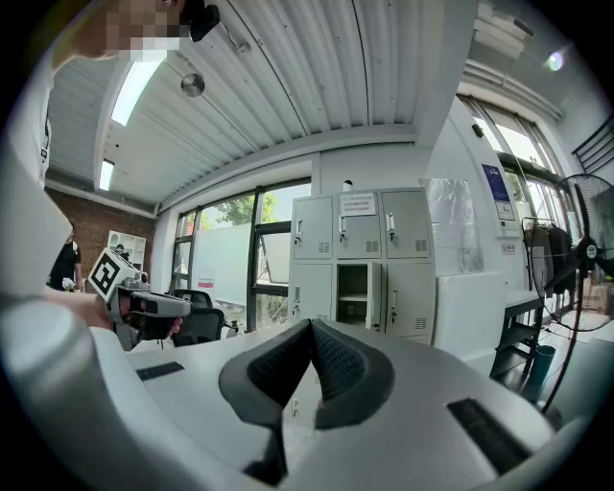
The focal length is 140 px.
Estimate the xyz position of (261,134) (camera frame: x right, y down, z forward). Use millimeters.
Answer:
(-601, -1403, 1528)

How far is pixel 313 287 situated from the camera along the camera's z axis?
0.902 metres

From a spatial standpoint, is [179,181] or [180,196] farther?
[180,196]

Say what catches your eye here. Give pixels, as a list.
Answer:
- open locker (354, 292)

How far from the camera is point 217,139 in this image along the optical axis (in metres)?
1.482

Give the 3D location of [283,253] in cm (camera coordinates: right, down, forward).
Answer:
(-34.4, 11.2, 194.3)

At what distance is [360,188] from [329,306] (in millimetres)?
1133

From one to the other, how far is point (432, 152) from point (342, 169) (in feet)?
3.345

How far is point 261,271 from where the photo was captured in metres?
2.043

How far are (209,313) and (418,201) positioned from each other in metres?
1.667

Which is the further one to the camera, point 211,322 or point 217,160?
point 217,160

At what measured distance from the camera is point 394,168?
124.7cm

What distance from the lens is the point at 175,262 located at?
3.188 meters

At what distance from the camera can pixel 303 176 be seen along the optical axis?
1927mm

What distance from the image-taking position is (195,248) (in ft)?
9.060

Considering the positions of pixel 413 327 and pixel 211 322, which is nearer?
pixel 413 327

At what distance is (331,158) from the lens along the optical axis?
151.4 centimetres

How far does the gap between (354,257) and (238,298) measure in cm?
202.0
